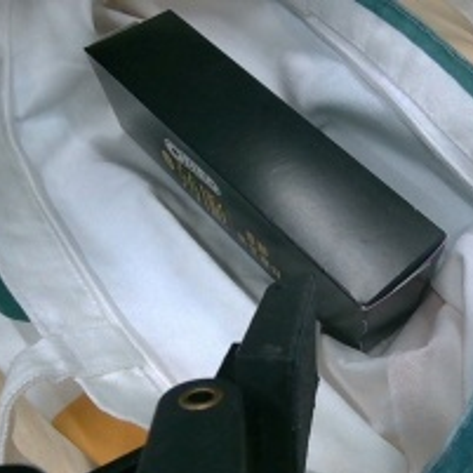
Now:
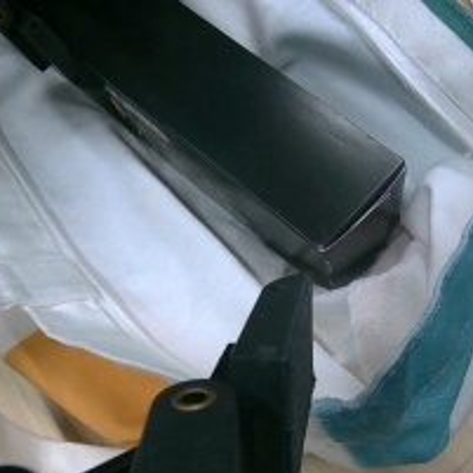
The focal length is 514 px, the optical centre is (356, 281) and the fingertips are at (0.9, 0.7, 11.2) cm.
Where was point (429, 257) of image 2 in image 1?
[464, 327]
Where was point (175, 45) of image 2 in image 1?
[222, 97]
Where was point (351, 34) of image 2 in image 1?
[384, 105]
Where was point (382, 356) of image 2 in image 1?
[421, 428]
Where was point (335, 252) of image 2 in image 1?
[373, 313]
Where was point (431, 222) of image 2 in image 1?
[466, 290]
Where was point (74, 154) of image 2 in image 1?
[115, 216]
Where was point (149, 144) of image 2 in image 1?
[193, 199]
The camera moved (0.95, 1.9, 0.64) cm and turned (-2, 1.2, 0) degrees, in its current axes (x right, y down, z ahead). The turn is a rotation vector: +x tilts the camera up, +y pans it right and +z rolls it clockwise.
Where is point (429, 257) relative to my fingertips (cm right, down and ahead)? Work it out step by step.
Same point in image 1: (464, 327)
Lens distortion: small
Without the rotation = (464, 327) rotated by (2, -1.2, 0) degrees = (453, 309)
Disparity in y = 309 - 257 = 52 px
Pixels from centre = 309 - 281 = 28 px
Depth = (focal length × move down - pixels from centre × move ahead) / disparity = (514 × 1.9 - 28 × 0.64) / 52 = (976.6 - 17.92) / 52 = 958.68 / 52 = 18.4 cm
Right of the camera = (x - centre x) × depth / focal length = (429 - 356) × 18.4 / 514 = 2.6 cm
Down from the camera = (y - centre y) × depth / focal length = (257 - 281) × 18.4 / 514 = -0.9 cm
Offset = (right, down, depth) - fingertips = (2.6, -0.9, 18.4) - (0.9, 0.7, 11.2) = (1.7, -1.6, 7.2) cm
Between the fingers? no
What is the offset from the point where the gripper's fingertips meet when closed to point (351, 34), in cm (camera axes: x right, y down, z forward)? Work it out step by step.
Same point in image 1: (384, 105)
Lens distortion: small
Without the rotation = (384, 105) rotated by (2, -1.2, 0) degrees = (373, 85)
Disparity in y = 85 - 34 = 51 px
Pixels from centre = 85 - 281 = -196 px
Depth = (focal length × move down - pixels from centre × move ahead) / disparity = (514 × 1.9 - (-196) × 0.64) / 51 = (976.6 - (-125.44)) / 51 = 1102.04 / 51 = 21.6 cm
Right of the camera = (x - centre x) × depth / focal length = (351 - 356) × 21.6 / 514 = -0.2 cm
Down from the camera = (y - centre y) × depth / focal length = (34 - 281) × 21.6 / 514 = -10.4 cm
Offset = (right, down, depth) - fingertips = (-0.2, -10.4, 21.6) - (0.9, 0.7, 11.2) = (-1.1, -11.1, 10.4) cm
Between the fingers? no
